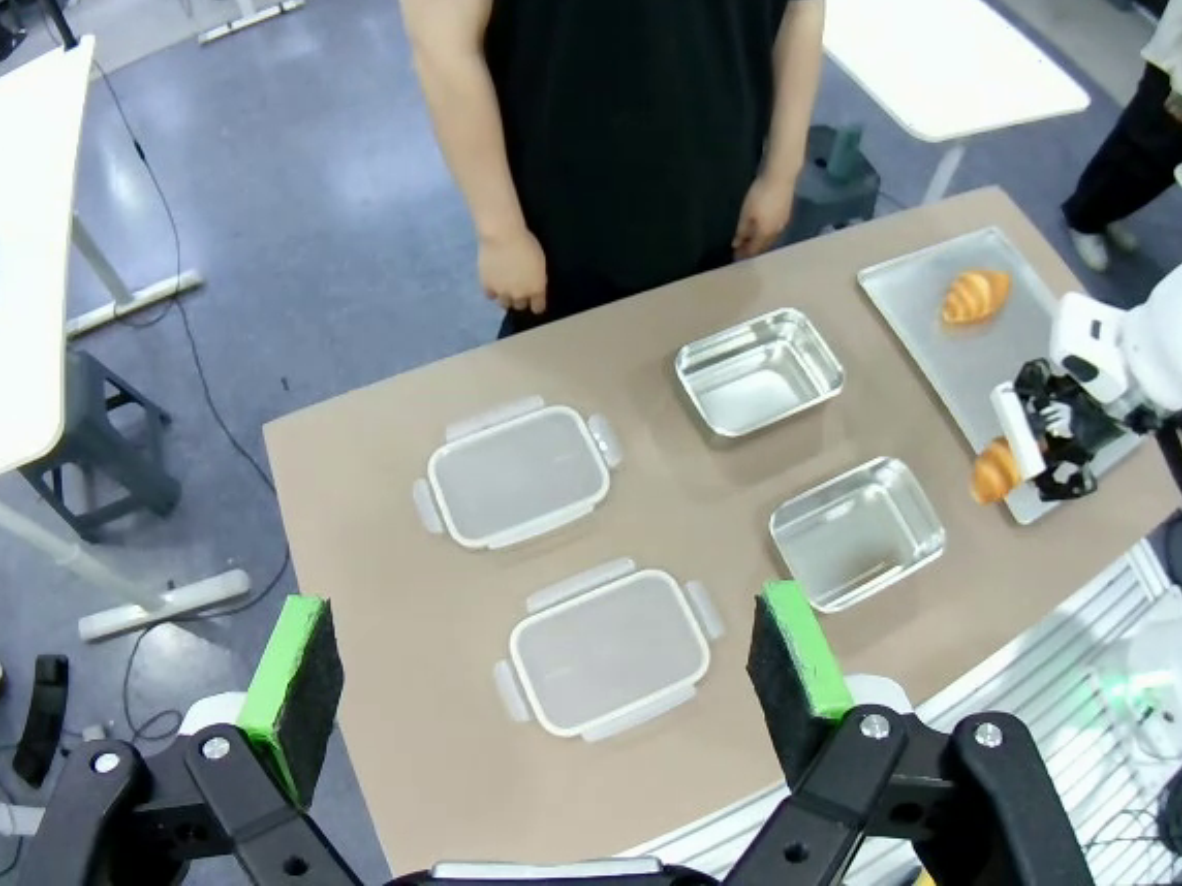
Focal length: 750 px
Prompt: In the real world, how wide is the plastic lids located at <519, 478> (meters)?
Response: around 0.197 meters

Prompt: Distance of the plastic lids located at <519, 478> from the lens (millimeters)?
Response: around 831 millimeters

